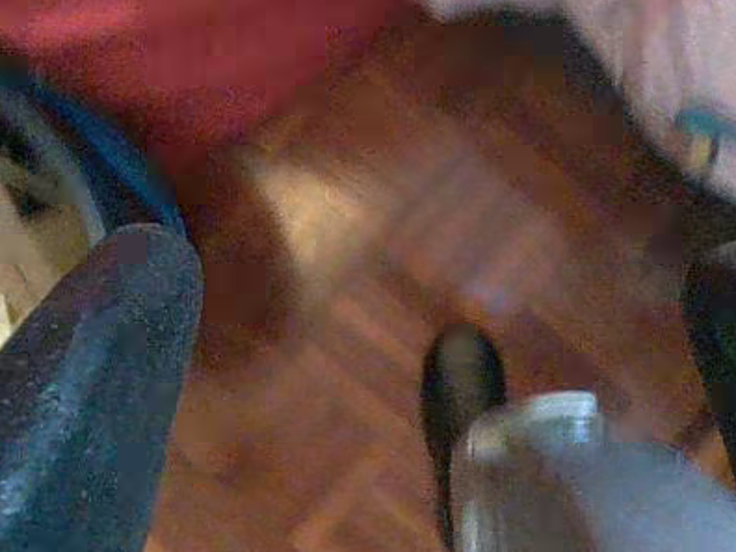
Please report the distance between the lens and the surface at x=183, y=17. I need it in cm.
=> Depth: 42.4 centimeters.
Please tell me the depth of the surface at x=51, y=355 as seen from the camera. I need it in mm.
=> Roughly 67 millimeters.
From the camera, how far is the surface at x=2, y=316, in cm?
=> The camera is 48.2 centimeters from the surface at x=2, y=316.
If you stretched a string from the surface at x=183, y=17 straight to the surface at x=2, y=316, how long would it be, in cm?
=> The distance is about 22.3 centimeters.
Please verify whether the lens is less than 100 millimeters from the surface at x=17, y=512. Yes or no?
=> Yes.
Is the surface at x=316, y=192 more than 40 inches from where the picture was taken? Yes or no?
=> No.
